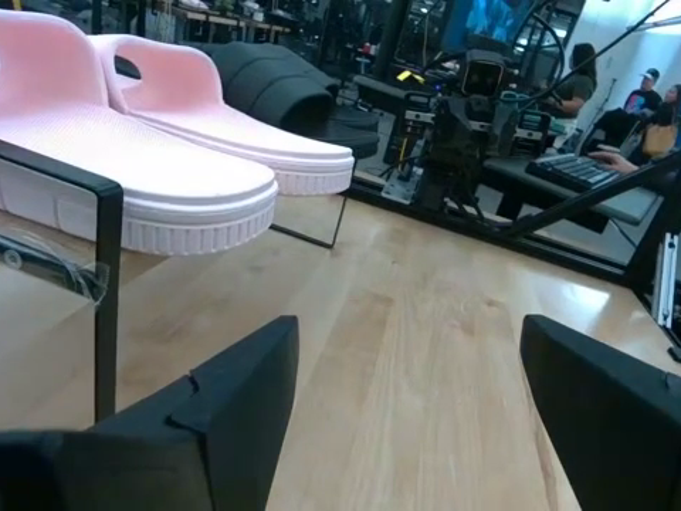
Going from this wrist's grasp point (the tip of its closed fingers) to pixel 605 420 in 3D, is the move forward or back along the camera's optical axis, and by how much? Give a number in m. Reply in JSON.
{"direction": "back", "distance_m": 0.036}

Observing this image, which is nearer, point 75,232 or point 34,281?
point 75,232

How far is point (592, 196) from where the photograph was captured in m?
0.71

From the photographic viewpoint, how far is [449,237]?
2.407 ft

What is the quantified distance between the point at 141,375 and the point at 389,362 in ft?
0.65

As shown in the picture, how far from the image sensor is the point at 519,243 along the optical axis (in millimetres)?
757

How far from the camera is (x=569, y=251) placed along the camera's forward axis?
787 millimetres

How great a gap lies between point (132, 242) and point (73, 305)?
24.7cm

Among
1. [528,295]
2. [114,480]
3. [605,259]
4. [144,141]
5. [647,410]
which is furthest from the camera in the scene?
[605,259]

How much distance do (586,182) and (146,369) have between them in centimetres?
98.4

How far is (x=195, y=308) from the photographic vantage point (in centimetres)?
41.6

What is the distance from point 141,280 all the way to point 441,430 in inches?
11.72

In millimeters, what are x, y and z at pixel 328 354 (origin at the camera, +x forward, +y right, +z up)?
(402, -10, -86)

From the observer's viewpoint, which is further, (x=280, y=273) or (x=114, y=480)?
(x=280, y=273)

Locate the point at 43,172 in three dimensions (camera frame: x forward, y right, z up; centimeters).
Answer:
(16.5, -10.2, 2.9)

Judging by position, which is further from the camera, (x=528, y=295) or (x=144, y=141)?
(x=528, y=295)

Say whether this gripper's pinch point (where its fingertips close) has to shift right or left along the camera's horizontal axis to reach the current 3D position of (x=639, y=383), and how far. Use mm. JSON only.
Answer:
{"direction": "right", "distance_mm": 28}

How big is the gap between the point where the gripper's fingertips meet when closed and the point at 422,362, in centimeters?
32.5

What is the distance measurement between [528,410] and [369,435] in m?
0.16

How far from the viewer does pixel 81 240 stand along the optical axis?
178 millimetres

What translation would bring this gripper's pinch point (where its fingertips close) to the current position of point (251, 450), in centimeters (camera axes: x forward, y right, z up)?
(-3.3, -3.3, -1.2)

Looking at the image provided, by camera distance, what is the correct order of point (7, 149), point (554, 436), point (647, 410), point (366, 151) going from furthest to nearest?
point (366, 151)
point (7, 149)
point (554, 436)
point (647, 410)

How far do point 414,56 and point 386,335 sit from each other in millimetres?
1045

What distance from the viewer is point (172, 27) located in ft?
15.40

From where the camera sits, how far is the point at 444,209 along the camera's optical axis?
77.8 cm

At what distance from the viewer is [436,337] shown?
0.46 metres

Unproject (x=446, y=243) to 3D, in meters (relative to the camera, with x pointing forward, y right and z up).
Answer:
(0.710, 0.167, 0.019)
